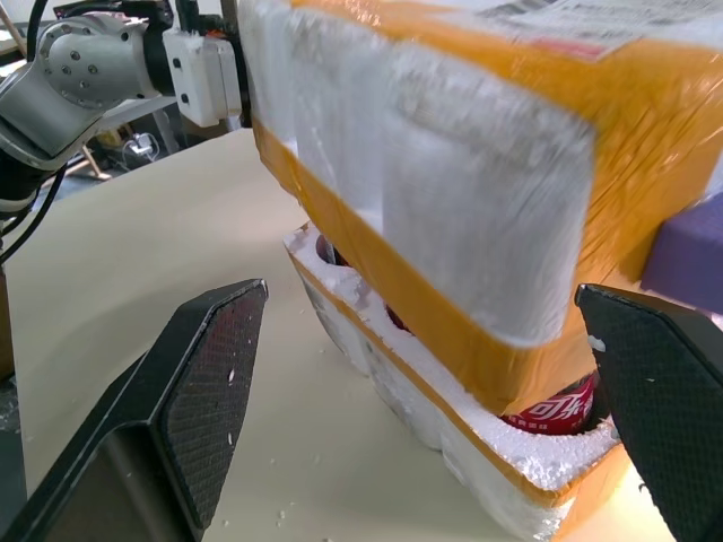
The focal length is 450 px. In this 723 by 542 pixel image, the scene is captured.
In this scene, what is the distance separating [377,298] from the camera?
0.27 metres

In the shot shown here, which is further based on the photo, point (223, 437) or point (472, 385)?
point (472, 385)

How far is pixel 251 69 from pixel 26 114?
0.17 metres

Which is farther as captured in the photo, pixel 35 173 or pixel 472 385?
pixel 35 173

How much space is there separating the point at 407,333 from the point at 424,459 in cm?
9.2

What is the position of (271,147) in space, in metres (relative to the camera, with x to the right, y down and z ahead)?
(-0.049, -0.070, 0.254)

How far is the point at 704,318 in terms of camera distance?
7.2 centimetres

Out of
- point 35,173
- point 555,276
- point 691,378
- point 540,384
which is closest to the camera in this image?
point 691,378

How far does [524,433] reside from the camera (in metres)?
0.19

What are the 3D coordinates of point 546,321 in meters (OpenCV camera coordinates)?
(0.043, 0.012, 0.101)

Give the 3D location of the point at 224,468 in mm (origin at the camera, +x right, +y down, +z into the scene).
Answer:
(-23, 34, 76)

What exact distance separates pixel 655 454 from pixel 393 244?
0.10m

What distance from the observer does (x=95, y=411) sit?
0.06 metres

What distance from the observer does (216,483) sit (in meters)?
0.07

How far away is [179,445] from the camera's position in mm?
62

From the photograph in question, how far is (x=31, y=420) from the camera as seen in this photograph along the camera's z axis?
14.23 inches

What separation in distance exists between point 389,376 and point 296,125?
152 mm

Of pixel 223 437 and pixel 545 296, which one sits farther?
pixel 545 296

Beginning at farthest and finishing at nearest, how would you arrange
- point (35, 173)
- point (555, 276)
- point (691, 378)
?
point (35, 173) → point (555, 276) → point (691, 378)

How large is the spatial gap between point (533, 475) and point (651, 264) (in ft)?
0.33

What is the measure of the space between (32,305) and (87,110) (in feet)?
0.93

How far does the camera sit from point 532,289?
99mm

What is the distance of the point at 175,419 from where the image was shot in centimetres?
6.1
